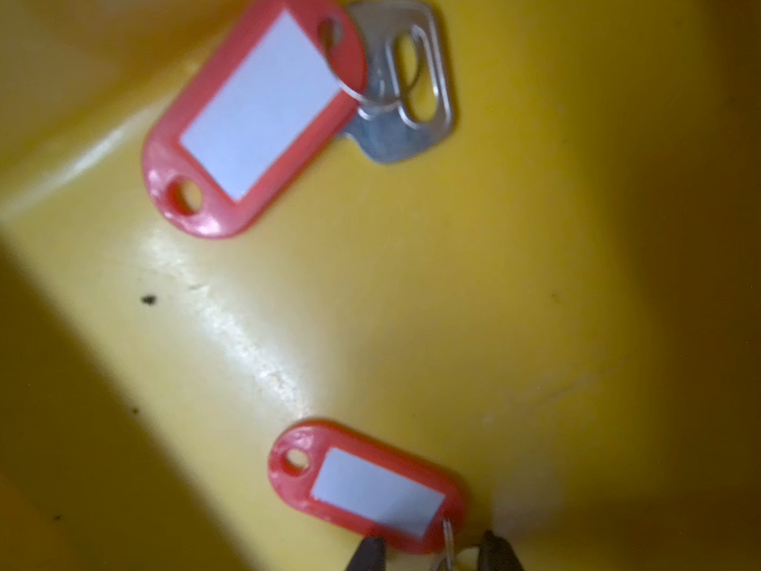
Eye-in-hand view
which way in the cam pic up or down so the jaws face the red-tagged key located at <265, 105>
Up.

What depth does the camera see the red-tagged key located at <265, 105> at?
Around 3 inches.

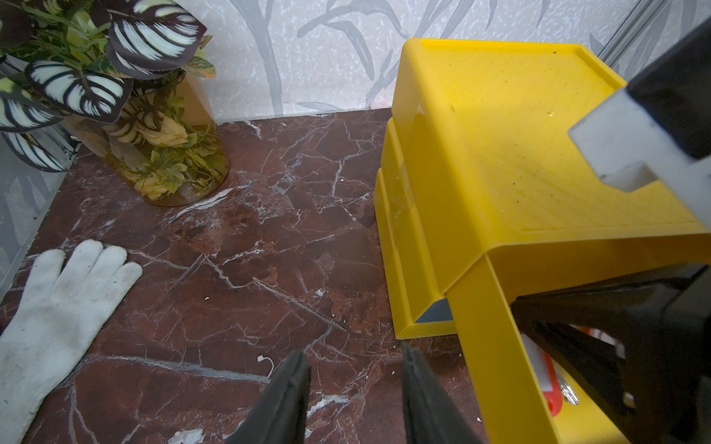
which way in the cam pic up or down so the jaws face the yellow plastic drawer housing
Up.

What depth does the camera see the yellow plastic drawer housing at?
Around 5 inches.

